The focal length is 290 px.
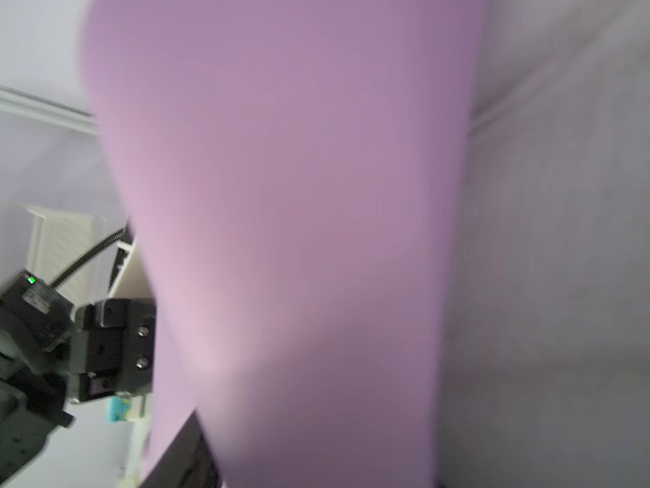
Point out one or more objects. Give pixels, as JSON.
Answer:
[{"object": "paper", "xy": [302, 205]}]

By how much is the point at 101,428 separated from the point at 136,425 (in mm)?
129

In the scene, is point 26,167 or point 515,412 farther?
point 26,167

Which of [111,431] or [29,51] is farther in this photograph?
[111,431]

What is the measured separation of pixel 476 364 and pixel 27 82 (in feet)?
2.15

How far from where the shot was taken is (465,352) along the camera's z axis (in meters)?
0.08

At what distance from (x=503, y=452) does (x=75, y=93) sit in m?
0.64

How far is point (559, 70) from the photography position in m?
0.07

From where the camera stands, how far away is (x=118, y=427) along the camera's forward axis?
2.065ft

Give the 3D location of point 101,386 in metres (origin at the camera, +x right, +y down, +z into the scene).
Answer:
(-0.162, 0.097, 0.194)

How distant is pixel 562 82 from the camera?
6.7 centimetres

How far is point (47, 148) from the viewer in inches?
18.68

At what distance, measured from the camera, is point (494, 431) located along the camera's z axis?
2.91 inches

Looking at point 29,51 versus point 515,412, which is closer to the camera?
point 515,412

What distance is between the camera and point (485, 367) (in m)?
0.08

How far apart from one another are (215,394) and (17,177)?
0.66 metres

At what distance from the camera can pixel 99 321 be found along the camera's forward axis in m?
0.19

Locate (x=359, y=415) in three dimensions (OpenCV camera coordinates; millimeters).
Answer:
(9, 45, 86)
